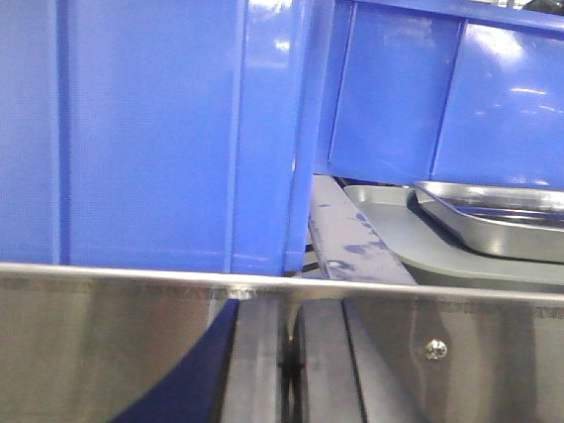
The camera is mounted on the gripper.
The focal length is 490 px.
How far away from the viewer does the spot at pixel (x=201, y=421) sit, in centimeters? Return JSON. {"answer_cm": 7.0}
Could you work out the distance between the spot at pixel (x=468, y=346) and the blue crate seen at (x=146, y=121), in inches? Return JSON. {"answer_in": 6.2}
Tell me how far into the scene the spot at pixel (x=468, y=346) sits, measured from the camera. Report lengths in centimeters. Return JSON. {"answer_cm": 20.3}
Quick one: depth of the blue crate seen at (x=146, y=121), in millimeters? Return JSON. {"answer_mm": 192}
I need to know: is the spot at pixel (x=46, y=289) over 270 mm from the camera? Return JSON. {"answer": false}
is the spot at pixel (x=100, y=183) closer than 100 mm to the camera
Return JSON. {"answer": false}
